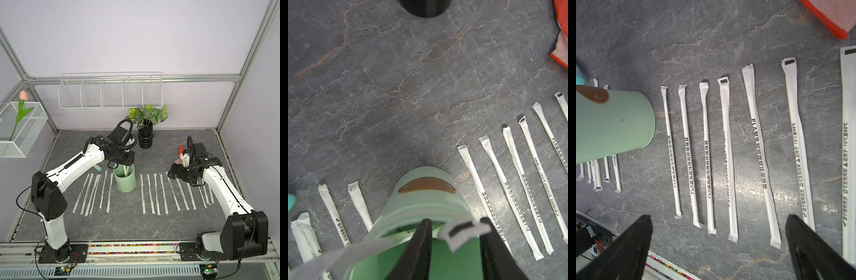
Question: From where this photo was taken, how far away is the point at <506, 32>? Answer in cm. Digits only.
Answer: 24.7

Question: Please compute the straight-line distance between the point at <472, 197> and the white wrapped straw @ <478, 228>. Answer in cm. Digits only.
Answer: 18.7

Question: In three-dimensional space, how far apart are the point at <513, 19> and the point at <485, 142>? Answer in cm. Digits only.
Answer: 20.2

Question: How far is the point at <361, 115> beyond the white wrapped straw @ <478, 228> as seen from the camera? Answer in cm. Digits only.
Answer: 17.0

Question: Distance of the point at <307, 177> from the lens? Answer in cm. Digits only.
Answer: 25.2

Question: How far does the point at <513, 19> lie from the point of view of this shot? Answer in cm. Digits only.
Answer: 24.6

Question: what's the real distance the point at <307, 177> to the point at <506, 32>
Answer in cm. Digits only.
Answer: 37.1

